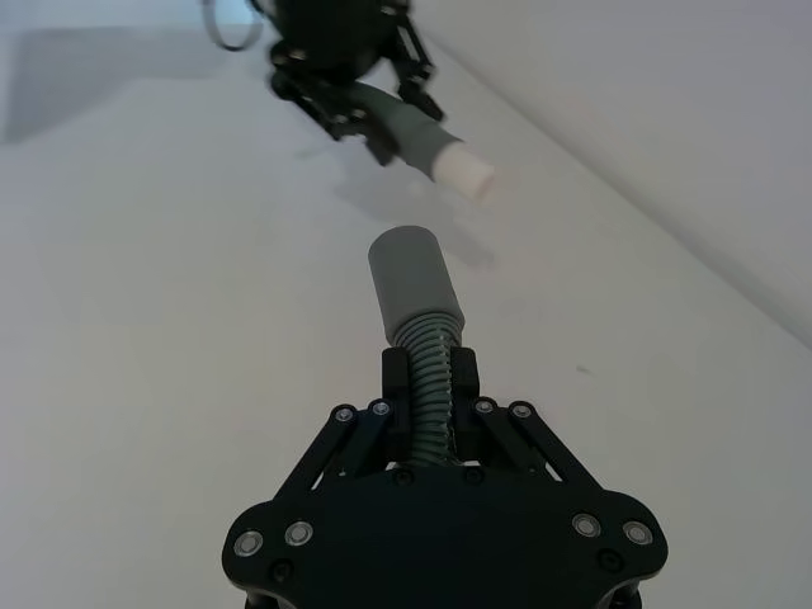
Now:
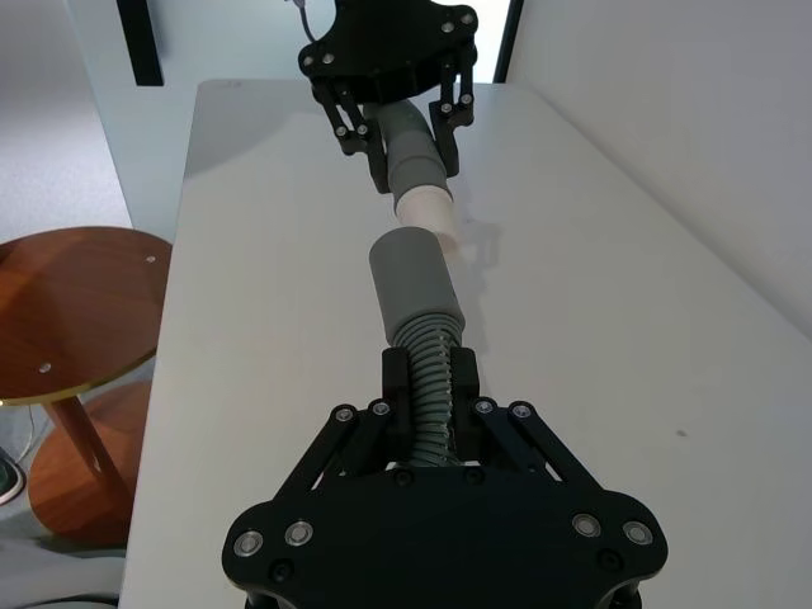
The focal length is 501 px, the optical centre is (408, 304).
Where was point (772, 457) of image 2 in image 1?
[669, 380]
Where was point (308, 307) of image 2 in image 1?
[169, 279]
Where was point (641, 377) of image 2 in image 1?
[540, 316]
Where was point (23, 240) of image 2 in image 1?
out of view
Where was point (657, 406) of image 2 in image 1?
[558, 344]
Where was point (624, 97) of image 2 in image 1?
[510, 27]
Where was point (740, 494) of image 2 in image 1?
[641, 422]
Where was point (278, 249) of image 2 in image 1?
[131, 216]
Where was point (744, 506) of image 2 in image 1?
[645, 434]
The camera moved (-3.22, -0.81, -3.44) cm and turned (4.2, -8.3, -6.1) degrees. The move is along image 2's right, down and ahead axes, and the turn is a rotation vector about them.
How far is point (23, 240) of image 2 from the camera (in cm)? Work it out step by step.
In image 1: out of view, so can't triangulate
Estimated depth ≈ 89.9 cm
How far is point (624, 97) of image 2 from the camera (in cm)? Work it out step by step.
In image 1: (510, 27)
Lens distortion: small
Corrected for the turn = (510, 27) rotated by (-4.2, 8.3, 6.1) degrees = (611, 78)
Disparity in y = 78 − 97 = -19 px
Pixels from centre = 78 − 304 = -226 px
Depth = (focal length × move down − pixels from centre × move ahead) ÷ disparity = (501 × (-0.81) − (-226) × (-3.44)) ÷ (-19) = (-405.81 − 777.44) ÷ (-19) = -1183.25 ÷ (-19) = 62.3 cm
